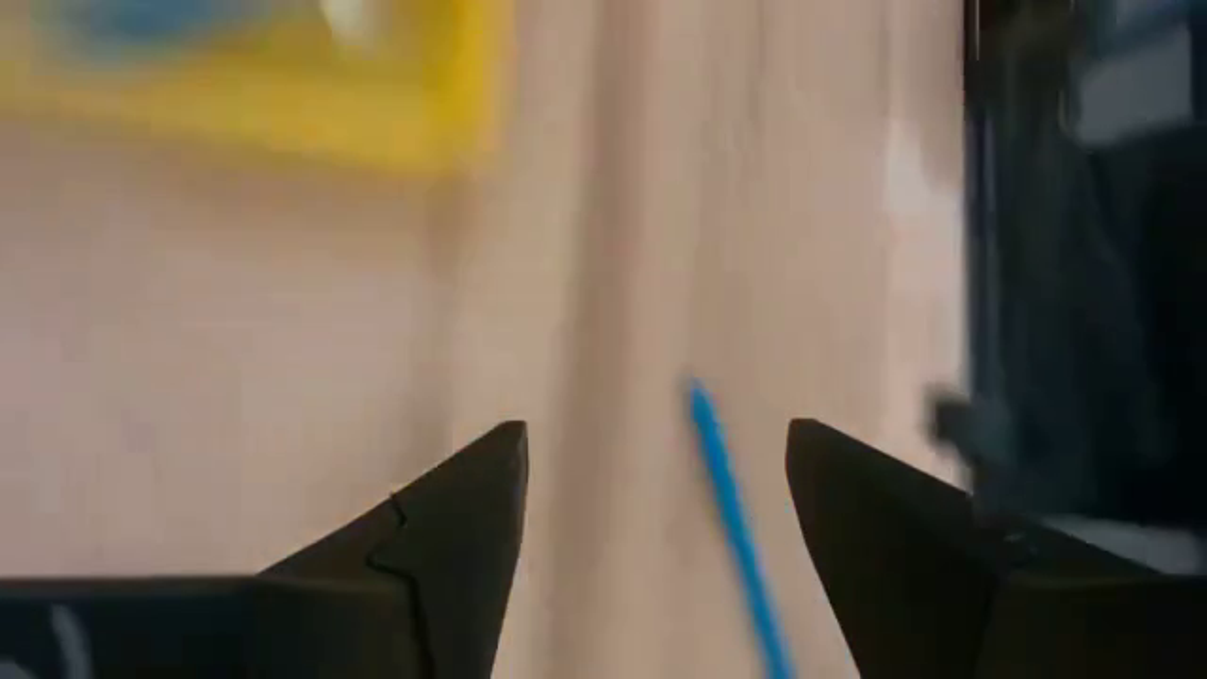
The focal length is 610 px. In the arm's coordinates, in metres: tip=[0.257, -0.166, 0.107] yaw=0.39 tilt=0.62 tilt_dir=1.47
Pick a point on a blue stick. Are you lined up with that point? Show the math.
Blue stick: pixel (740, 544)
Going straight down, the gripper lands at: (532, 455)
Offset right in the picture ≈ 0.083 m
Offset up in the picture ≈ -0.034 m
Picture right, in the arm's axes = (cos(yaw), sin(yaw)) = (cos(0.39), sin(0.39)) = (0.925, 0.380)
Picture up, in the arm's axes = (-sin(yaw), cos(yaw)) = (-0.380, 0.925)
Move = offset right * picture right + offset up * picture up = 0.083 * (0.925, 0.380) + (-0.034) * (-0.380, 0.925) = (0.090, 0.000) m
Goal = tip + move = (0.257, -0.166) + (0.090, 0.000) = (0.347, -0.166) m
Distance to move = sqrt(0.090^2 + 0.000^2) = 0.090 m
Lined up (within 0.02 m)? 0.090 >= 0.02, so no
